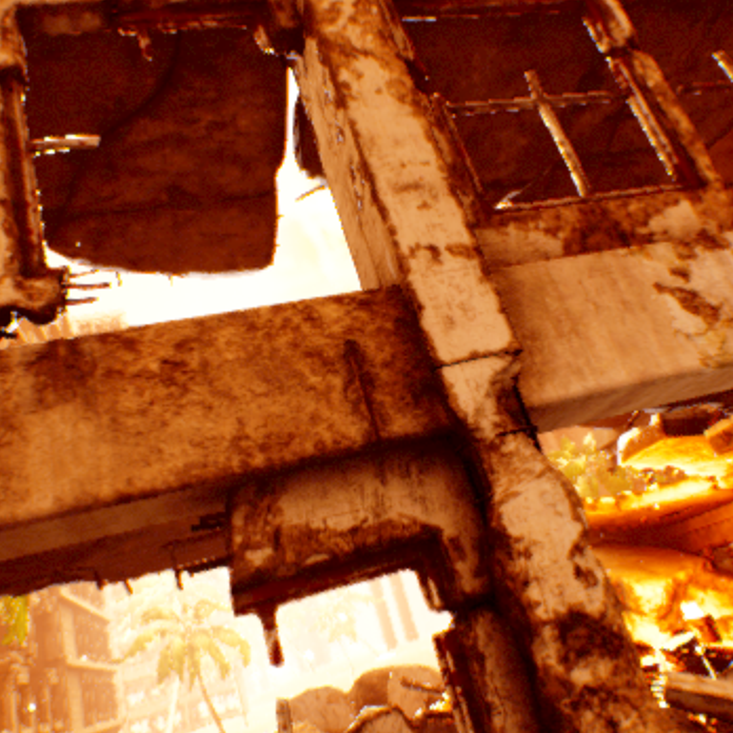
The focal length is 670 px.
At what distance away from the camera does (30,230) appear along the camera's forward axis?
2.91m

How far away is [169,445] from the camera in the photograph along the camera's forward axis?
2.46 metres

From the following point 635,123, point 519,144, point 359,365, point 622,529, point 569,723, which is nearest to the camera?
point 569,723

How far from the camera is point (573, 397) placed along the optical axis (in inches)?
112

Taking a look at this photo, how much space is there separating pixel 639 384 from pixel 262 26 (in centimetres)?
273

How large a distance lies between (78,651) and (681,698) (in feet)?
117

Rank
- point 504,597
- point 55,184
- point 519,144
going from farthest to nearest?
point 519,144 > point 55,184 > point 504,597

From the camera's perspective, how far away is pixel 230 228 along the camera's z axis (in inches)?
257

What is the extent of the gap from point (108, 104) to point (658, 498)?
41.6 ft

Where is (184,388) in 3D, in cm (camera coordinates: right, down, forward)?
(-69, 8, 256)

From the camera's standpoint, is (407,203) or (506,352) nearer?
(506,352)

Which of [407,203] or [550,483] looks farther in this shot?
[407,203]

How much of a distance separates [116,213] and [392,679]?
14.4 metres

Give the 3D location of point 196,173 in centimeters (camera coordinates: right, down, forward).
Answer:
(-145, -165, 571)

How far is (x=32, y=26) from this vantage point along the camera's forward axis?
136 inches

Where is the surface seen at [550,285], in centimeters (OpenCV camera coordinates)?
(84, -37, 307)

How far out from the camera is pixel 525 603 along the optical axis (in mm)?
2376

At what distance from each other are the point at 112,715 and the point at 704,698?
143 feet

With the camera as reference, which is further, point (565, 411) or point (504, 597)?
point (565, 411)

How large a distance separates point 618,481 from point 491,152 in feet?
116

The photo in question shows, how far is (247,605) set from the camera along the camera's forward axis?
2438 mm

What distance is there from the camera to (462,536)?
2.61 meters

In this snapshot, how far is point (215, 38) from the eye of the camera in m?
4.56
